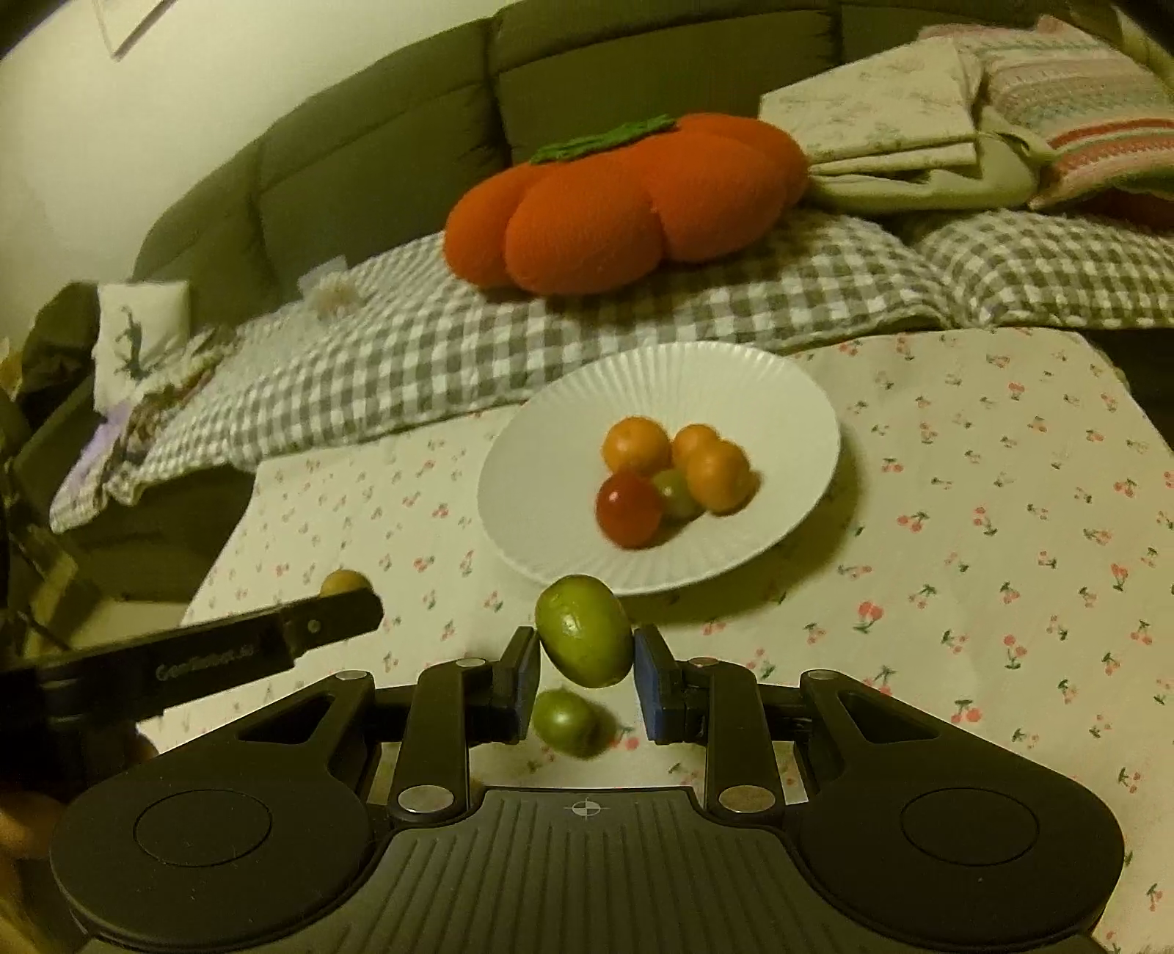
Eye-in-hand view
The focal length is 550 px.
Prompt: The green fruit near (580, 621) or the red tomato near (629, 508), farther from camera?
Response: red tomato

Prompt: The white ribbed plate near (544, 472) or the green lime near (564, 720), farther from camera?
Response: white ribbed plate

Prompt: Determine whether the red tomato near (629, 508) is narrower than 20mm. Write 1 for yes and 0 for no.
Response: 0

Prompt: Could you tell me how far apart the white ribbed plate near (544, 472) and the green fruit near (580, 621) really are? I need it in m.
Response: 0.218

